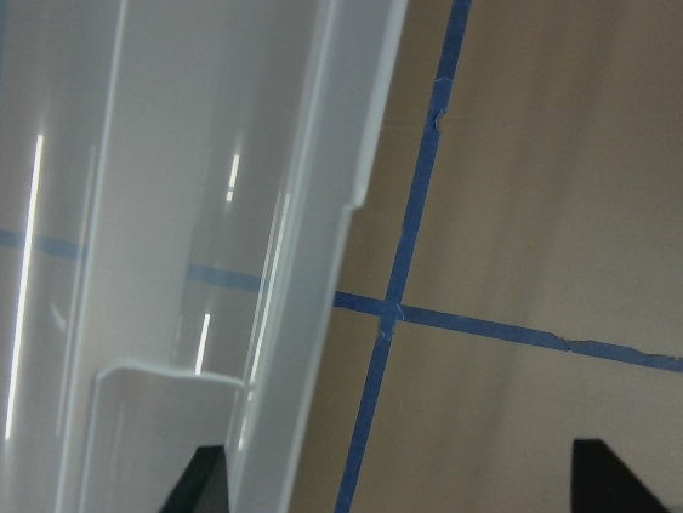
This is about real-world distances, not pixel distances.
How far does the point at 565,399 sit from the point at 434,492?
10.3 cm

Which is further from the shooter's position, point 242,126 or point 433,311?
point 433,311

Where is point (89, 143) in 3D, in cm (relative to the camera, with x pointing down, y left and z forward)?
(-6.2, 13.8, 31.1)

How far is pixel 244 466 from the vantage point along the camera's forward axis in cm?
35.7

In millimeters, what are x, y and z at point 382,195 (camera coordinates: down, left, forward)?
(-35, -24, 320)

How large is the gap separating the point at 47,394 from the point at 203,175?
6.49 inches

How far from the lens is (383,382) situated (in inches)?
13.62

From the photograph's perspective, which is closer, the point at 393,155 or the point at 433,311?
the point at 393,155

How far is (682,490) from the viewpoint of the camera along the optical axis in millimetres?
367

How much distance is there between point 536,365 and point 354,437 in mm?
122

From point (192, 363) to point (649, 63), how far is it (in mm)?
315

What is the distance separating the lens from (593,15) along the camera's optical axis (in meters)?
0.299

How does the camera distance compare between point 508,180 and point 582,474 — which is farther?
point 508,180

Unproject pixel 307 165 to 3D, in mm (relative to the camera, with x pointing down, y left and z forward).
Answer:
(-51, 19, 316)

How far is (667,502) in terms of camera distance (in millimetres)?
369

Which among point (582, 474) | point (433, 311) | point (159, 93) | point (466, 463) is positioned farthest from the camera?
point (466, 463)

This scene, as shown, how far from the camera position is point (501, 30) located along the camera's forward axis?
30.1 cm

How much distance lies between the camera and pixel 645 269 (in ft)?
1.090

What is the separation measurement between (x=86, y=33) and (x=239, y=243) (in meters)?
0.136

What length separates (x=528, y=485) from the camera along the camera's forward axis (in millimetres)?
364

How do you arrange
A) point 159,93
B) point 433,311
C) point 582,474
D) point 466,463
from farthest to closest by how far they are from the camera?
point 466,463, point 433,311, point 159,93, point 582,474

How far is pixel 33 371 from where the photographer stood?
340 mm

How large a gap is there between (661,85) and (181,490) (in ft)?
1.049
